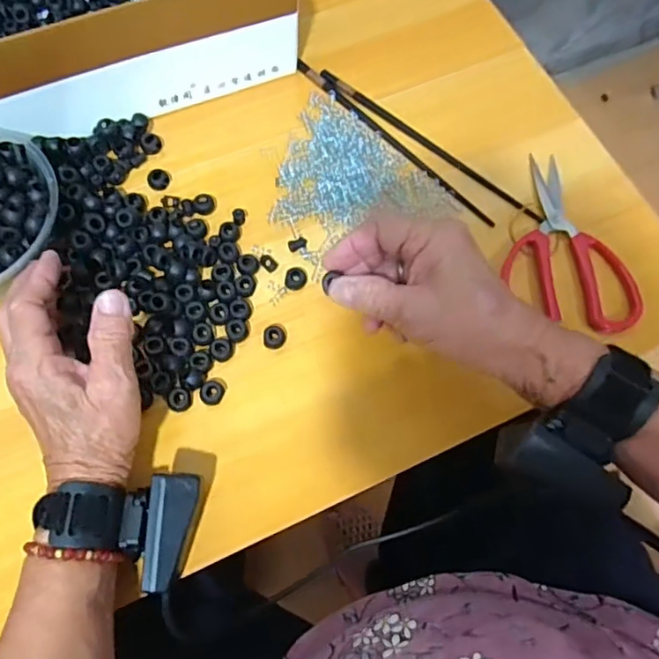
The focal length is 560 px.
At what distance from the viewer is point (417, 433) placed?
0.405 metres

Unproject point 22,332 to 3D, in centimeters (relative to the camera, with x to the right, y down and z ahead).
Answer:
(-18.6, 0.2, 32.6)

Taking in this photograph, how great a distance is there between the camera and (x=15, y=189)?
390 millimetres

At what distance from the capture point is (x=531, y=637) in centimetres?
32.7

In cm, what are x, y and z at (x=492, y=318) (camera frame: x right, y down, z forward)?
(9.1, -0.6, 32.2)

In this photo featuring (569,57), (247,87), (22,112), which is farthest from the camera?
(569,57)

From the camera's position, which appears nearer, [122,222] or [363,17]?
[122,222]

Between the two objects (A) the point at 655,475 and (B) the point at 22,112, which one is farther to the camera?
(B) the point at 22,112

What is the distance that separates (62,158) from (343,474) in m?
0.339

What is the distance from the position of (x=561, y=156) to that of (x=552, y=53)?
0.789m

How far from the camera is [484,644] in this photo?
0.327 metres

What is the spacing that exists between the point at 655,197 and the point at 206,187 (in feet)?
3.717

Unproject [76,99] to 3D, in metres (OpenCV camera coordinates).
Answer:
(-0.213, -0.194, 0.457)

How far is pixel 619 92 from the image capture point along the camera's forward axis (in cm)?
122.8

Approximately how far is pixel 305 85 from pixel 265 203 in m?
0.129

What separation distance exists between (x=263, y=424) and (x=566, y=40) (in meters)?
1.090

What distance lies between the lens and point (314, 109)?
50.0 centimetres

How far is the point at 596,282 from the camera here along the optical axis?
1.494ft

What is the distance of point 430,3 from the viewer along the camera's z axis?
0.558m

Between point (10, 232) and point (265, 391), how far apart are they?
21.5cm

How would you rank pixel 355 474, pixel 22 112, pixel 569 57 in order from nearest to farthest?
pixel 355 474, pixel 22 112, pixel 569 57

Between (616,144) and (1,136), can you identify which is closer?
(1,136)

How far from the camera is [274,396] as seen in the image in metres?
0.409
